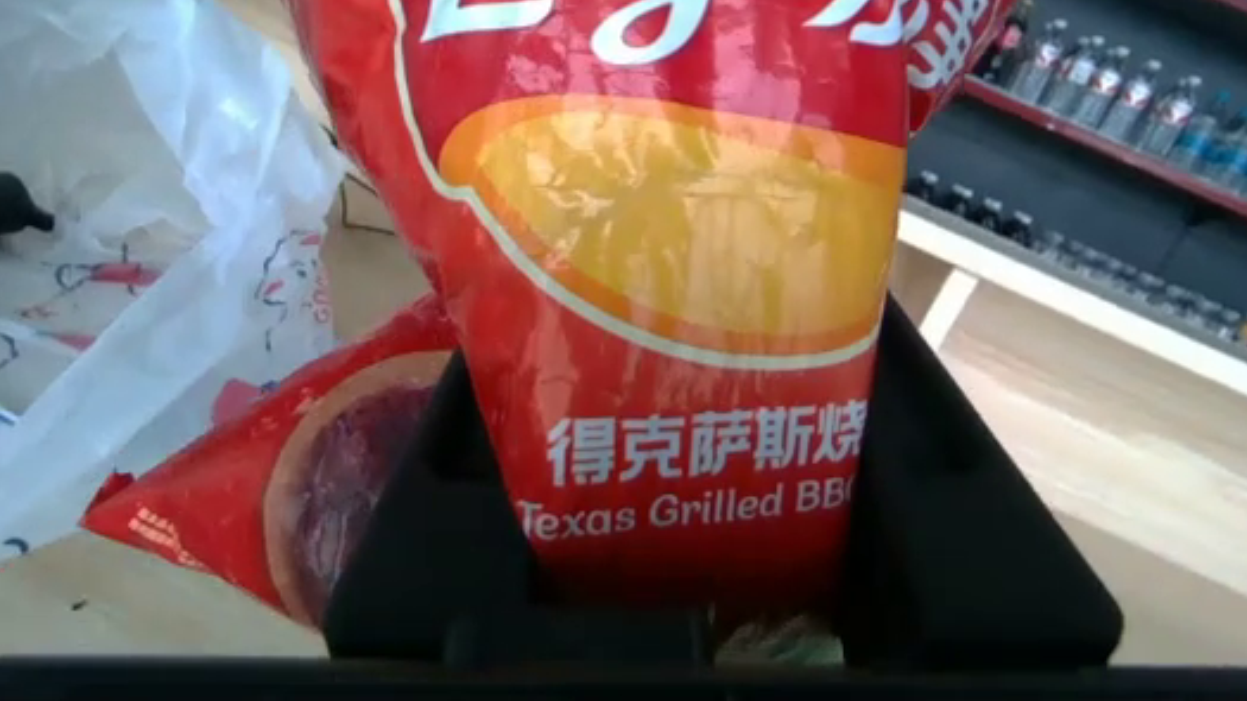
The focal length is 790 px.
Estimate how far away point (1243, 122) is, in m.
2.166
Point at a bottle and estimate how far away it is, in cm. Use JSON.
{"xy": [1032, 74], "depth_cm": 224.7}
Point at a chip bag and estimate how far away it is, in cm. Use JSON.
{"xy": [640, 39], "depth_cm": 6.7}
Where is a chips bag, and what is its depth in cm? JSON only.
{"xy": [250, 509], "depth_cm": 9.5}
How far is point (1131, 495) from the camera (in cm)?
59.5
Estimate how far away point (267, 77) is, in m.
0.437
